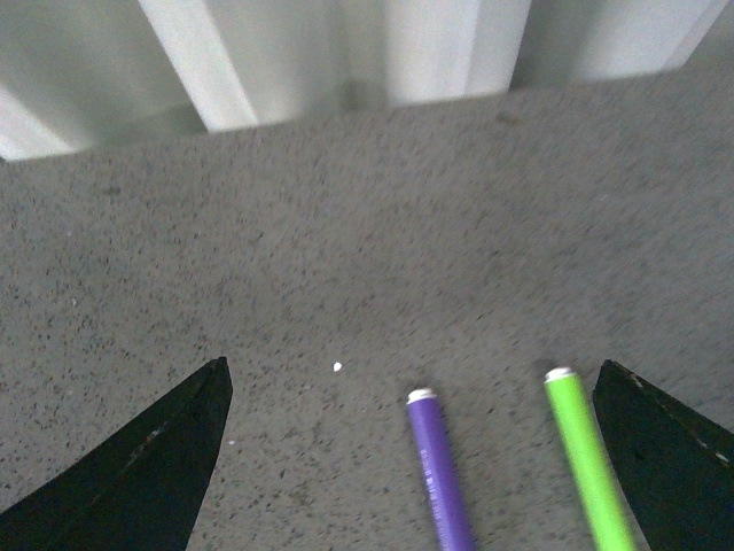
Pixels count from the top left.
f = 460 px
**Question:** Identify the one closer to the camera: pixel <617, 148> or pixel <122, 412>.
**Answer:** Going with pixel <122, 412>.

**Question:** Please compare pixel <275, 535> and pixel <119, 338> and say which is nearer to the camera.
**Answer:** It's pixel <275, 535>.

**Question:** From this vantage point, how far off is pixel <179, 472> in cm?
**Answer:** 7.8 cm, roughly.

